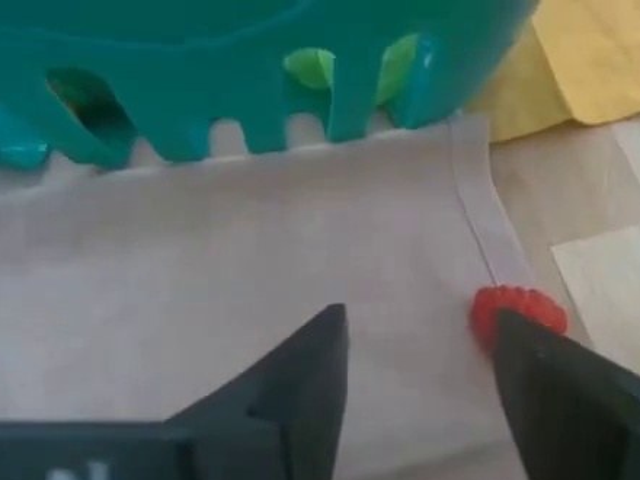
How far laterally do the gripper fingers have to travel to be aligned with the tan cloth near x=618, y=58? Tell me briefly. Maybe 9.1 centimeters to the right.
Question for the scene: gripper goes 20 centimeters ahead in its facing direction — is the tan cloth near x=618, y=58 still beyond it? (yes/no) No
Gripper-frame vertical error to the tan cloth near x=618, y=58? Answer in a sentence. Go 6.5 centimeters up.
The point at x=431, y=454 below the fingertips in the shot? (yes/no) Yes.
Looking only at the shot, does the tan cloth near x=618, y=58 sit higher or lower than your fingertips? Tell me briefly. The tan cloth near x=618, y=58 is higher in the shot.
